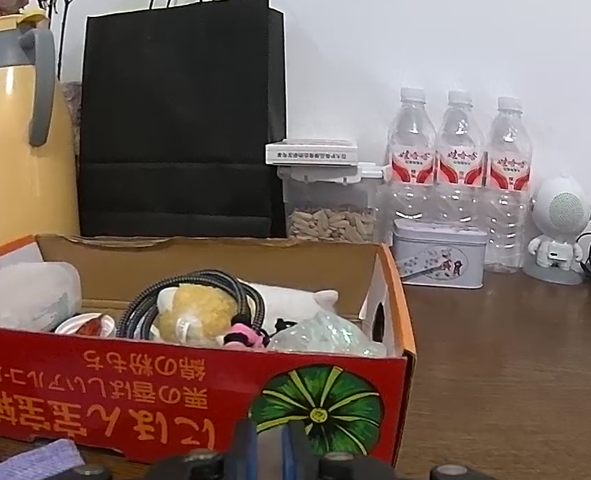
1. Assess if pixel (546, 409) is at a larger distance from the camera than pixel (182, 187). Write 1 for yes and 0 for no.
0
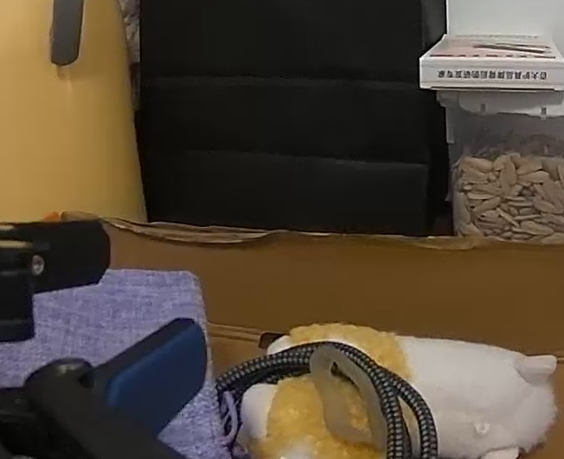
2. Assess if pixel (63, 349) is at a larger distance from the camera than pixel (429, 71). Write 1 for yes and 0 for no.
0
